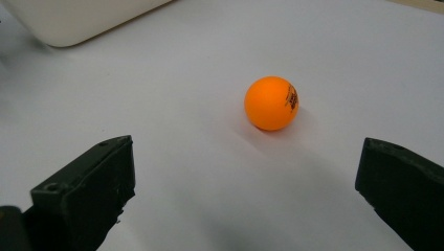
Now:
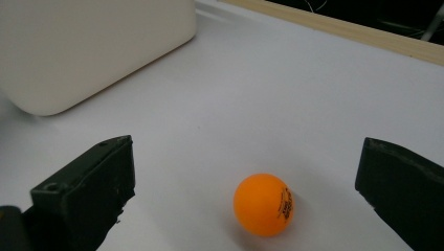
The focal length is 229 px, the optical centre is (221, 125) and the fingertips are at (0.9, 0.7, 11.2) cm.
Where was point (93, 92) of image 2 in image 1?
[106, 28]
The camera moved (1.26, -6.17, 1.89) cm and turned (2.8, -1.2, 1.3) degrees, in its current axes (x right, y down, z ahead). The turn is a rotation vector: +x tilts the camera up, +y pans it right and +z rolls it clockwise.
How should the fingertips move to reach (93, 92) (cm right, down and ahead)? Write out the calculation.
Same point in image 1: (106, 28)
Lens distortion: small
Without the rotation = (106, 28) rotated by (-2.8, 1.2, -1.3) degrees = (112, 44)
Disparity in y = 44 - 92 = -48 px
Pixels from centre = 44 - 125 = -81 px
Depth = (focal length * move down - pixels from centre * move ahead) / disparity = (229 * (-6.17) - (-81) * 1.89) / (-48) = (-1412.93 - (-153.09)) / (-48) = -1259.84 / (-48) = 26.2 cm
Right of the camera ≈ -14.8 cm
Down from the camera ≈ -3.8 cm
From the fingertips = (right, down, depth) - fingertips = (-14.8, -3.8, 26.2) - (0.9, 0.7, 11.2) = (-15.7, -4.5, 15.0) cm
Is that point where the fingertips would close? no
